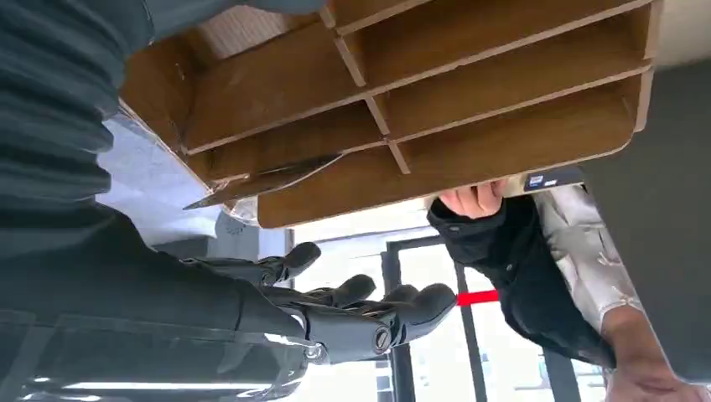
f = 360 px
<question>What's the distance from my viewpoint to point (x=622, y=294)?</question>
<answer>0.64 m.</answer>
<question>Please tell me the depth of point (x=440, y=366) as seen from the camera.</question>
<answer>3.14 m.</answer>
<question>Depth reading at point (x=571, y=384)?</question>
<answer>2.76 m.</answer>
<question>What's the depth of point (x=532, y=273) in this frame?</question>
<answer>0.69 m.</answer>
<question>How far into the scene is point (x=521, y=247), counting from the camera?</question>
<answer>0.68 m.</answer>
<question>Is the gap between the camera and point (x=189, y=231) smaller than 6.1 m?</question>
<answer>Yes.</answer>
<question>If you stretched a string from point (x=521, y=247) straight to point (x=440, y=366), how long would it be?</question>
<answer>2.84 m.</answer>
